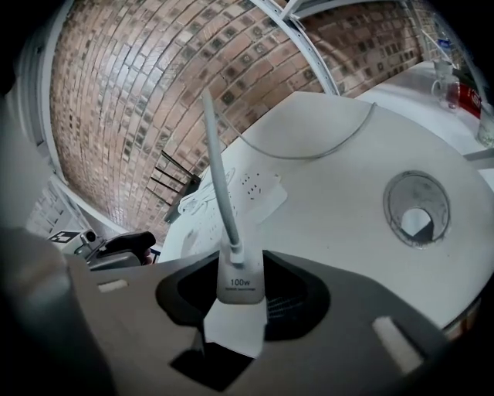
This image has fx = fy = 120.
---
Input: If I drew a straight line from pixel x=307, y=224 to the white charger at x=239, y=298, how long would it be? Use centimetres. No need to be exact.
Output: 9 centimetres
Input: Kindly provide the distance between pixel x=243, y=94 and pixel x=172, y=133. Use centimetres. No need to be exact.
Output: 36 centimetres
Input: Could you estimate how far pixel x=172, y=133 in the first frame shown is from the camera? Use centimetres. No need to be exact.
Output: 46 centimetres
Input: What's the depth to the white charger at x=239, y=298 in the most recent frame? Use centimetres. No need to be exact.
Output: 7 centimetres
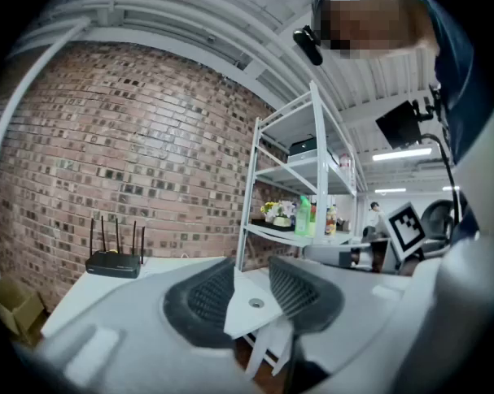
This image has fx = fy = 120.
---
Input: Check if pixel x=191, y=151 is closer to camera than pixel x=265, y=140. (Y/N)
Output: Y
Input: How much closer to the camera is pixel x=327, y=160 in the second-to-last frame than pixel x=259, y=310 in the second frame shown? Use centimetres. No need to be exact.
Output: 23 centimetres
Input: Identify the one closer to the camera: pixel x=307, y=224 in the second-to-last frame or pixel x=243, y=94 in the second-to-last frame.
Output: pixel x=307, y=224 in the second-to-last frame
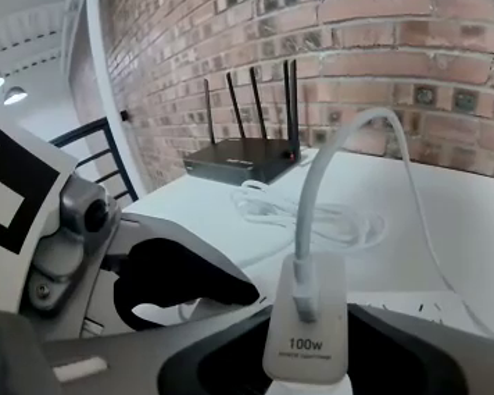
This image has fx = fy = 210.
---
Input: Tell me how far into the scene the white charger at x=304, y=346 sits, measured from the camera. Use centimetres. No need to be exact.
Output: 7 centimetres
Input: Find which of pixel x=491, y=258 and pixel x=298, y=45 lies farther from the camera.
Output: pixel x=298, y=45
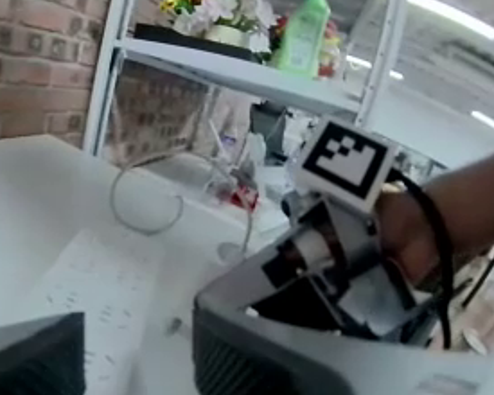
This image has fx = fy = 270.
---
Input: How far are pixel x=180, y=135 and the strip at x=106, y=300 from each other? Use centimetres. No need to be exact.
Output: 117 centimetres
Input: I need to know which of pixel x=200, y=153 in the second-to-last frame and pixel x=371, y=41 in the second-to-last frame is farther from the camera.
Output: pixel x=200, y=153 in the second-to-last frame
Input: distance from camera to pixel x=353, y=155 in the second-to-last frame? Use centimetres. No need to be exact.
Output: 45 centimetres
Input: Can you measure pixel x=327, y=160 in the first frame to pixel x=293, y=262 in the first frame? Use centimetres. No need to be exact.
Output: 12 centimetres
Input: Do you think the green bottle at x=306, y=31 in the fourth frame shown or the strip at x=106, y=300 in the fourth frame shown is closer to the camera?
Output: the strip
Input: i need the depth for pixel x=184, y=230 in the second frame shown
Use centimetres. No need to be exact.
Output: 72 centimetres
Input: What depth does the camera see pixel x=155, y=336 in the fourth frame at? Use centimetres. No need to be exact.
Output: 20 centimetres
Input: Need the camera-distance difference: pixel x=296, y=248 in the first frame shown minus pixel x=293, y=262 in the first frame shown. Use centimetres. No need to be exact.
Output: 2 centimetres
